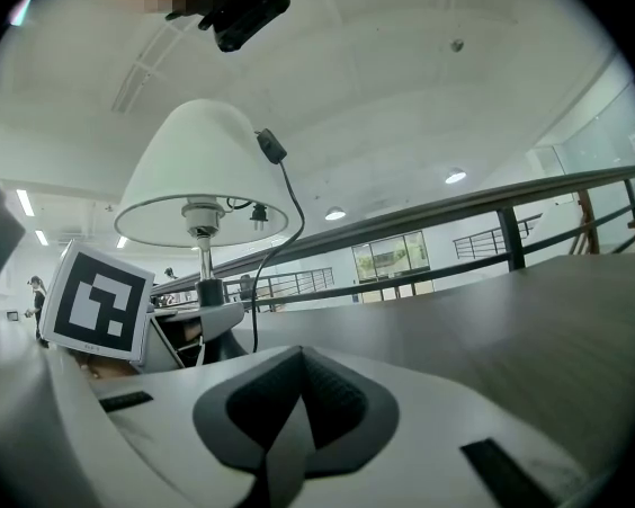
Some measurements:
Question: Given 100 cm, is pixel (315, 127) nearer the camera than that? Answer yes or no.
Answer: No.

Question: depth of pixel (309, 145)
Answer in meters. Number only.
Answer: 3.177

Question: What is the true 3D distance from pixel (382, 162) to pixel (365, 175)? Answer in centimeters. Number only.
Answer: 55.8

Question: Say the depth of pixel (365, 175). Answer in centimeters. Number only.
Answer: 429.4

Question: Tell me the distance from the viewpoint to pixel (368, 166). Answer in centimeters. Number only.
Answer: 397.5

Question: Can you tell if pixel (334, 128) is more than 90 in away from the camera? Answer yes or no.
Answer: Yes.

